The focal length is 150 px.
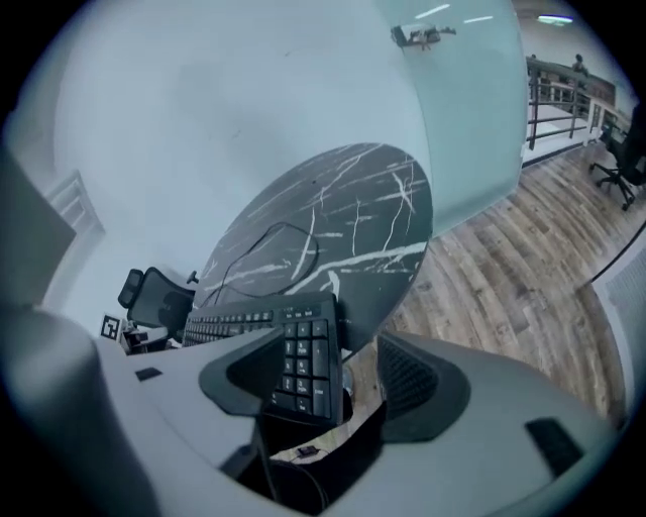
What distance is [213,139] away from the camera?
520mm

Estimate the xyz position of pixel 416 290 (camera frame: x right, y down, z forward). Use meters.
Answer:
(0.540, 0.200, 0.821)

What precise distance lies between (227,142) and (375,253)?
83.0 centimetres

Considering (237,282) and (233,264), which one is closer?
(237,282)

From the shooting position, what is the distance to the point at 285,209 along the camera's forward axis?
1.401 ft

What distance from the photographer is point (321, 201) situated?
1.132 feet

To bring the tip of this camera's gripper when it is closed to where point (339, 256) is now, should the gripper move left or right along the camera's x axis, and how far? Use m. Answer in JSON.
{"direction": "right", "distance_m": 0.028}

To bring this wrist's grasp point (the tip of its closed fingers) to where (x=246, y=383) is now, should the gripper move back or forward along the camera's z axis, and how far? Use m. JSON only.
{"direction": "back", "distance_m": 0.054}

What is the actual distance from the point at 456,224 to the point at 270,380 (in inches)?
51.58

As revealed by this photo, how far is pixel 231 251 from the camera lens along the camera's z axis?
47.2 centimetres

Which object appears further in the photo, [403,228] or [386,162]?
[386,162]

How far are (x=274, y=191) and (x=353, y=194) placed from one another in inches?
17.18

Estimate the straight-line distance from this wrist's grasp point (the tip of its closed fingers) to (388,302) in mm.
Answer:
89

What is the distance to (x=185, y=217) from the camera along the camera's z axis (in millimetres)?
788

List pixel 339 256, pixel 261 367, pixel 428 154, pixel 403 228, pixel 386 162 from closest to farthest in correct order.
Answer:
pixel 261 367, pixel 403 228, pixel 339 256, pixel 386 162, pixel 428 154

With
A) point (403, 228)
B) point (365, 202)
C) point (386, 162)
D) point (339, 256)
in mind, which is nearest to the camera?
point (403, 228)

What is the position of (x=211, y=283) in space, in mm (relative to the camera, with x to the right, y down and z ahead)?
(-376, 87, 430)

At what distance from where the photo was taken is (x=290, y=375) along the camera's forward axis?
0.12 metres

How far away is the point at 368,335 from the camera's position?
14.5cm

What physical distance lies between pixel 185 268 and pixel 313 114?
1.59 m

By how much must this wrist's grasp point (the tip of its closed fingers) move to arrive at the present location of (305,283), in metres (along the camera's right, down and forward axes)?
(-0.024, -0.013, 0.123)

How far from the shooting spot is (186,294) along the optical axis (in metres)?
1.09

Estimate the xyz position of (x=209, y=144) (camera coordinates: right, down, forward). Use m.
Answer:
(-0.563, -0.542, 0.532)

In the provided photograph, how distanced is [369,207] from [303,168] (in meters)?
0.48

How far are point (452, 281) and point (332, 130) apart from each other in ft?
3.32

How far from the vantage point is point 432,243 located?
3.034 feet

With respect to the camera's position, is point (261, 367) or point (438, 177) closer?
point (261, 367)
